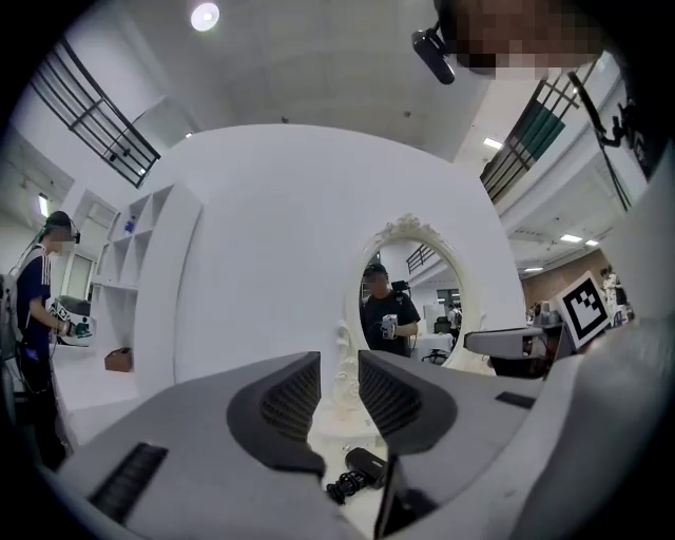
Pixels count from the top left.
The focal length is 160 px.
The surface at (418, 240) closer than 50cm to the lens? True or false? False
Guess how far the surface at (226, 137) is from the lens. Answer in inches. 46.9in
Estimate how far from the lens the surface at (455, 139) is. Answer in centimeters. 335.2cm
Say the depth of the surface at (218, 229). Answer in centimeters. 79.0cm
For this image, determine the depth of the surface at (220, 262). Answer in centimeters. 72.2cm
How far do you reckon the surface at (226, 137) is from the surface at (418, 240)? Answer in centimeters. 208.9cm
